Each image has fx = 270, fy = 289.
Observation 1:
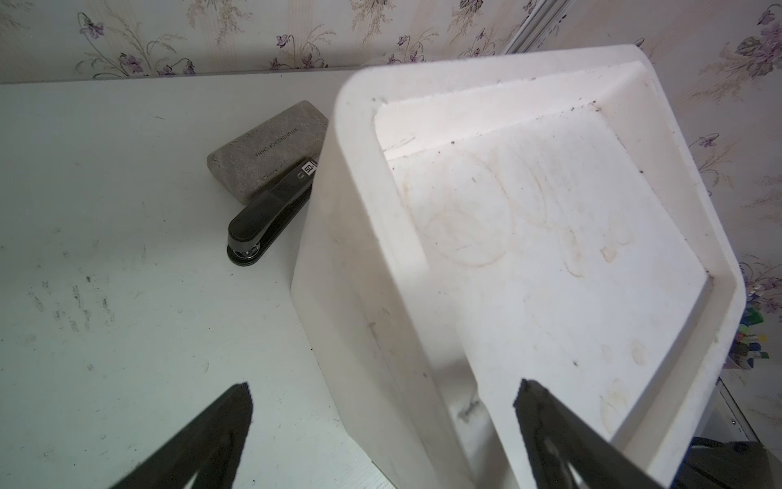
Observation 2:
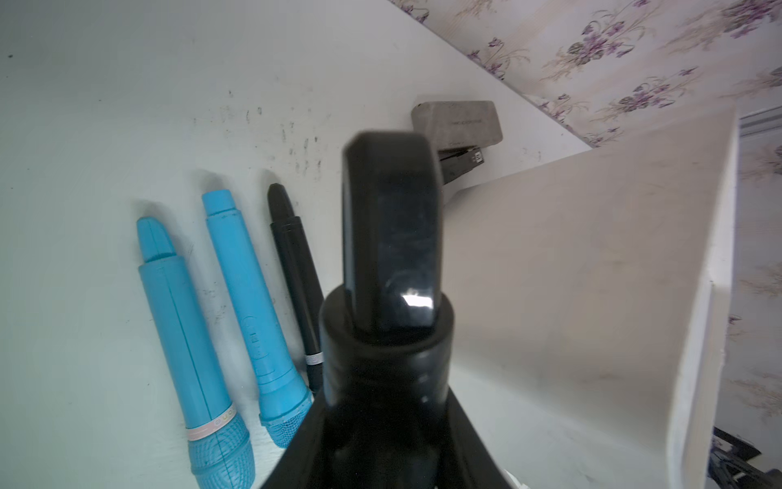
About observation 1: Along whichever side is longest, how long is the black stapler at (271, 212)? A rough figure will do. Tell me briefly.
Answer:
15 cm, roughly.
